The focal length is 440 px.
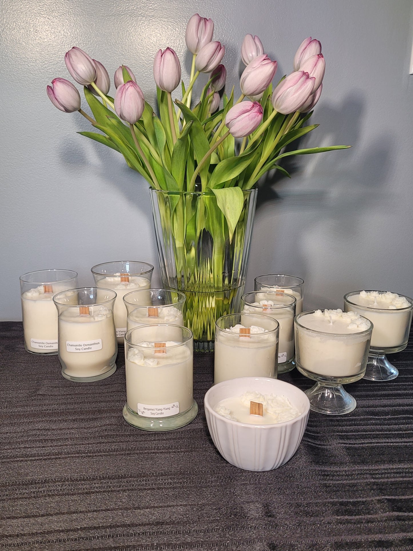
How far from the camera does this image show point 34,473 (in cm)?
60

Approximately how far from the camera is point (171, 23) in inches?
40.4

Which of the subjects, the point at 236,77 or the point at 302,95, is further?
the point at 236,77

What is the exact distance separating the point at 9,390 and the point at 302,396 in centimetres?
54

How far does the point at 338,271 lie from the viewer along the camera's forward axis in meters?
1.19

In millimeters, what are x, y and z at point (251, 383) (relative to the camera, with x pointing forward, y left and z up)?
(678, -68, -165)

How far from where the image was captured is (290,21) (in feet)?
3.37

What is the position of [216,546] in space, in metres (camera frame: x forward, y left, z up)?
(0.48, -0.01, -0.30)

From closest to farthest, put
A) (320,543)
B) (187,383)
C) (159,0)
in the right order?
(320,543) < (187,383) < (159,0)

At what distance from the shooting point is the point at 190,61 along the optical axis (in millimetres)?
1042

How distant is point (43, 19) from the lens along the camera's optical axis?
102 cm

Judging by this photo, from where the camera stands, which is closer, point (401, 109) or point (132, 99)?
point (132, 99)

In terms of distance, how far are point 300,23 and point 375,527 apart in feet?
3.35

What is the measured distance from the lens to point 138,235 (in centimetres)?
114

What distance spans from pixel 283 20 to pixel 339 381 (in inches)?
32.4

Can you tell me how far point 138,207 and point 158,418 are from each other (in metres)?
0.59

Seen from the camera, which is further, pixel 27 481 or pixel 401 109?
pixel 401 109

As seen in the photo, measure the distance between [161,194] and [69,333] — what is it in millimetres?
328

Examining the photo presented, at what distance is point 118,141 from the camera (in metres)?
0.87

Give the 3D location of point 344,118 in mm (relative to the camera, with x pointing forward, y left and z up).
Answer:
(1084, -338, 384)

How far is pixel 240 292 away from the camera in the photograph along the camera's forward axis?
991 mm

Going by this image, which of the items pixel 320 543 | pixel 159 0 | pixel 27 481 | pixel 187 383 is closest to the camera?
pixel 320 543

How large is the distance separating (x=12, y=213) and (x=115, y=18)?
1.72 feet
